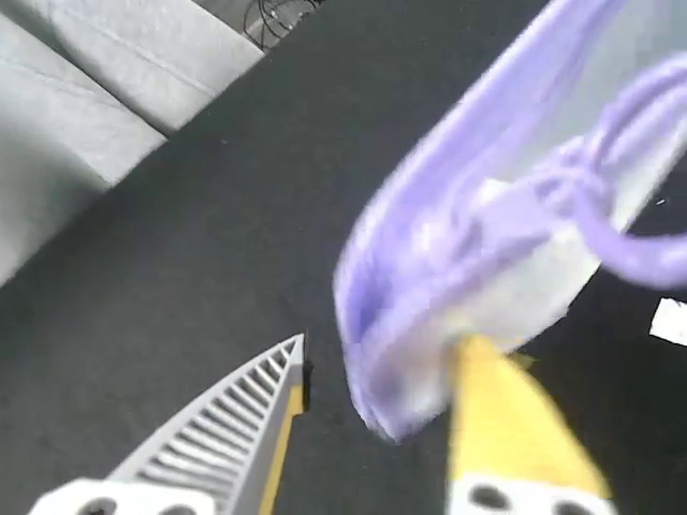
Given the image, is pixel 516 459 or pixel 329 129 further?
pixel 329 129

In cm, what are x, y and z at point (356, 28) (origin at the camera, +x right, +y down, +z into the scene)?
(1.9, -16.8, 36.9)

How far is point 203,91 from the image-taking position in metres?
0.41

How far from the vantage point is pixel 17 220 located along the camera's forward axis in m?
0.38

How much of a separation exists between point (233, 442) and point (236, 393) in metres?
0.02

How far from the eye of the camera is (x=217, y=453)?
0.09m

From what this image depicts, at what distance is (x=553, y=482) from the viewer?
81 millimetres

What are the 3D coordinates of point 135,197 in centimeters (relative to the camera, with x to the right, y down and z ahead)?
(-15.4, -4.2, 38.4)

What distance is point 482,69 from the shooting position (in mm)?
333

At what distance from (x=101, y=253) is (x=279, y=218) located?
0.483ft

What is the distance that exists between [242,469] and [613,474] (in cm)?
24.7

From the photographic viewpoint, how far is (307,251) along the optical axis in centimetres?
33.3

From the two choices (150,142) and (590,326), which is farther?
(150,142)

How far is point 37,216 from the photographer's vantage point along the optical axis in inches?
15.12

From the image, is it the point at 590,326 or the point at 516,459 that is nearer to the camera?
the point at 516,459

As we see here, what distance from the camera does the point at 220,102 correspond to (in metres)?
0.39

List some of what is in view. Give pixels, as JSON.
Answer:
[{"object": "pouch", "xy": [505, 215]}]

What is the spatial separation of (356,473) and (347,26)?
0.31m
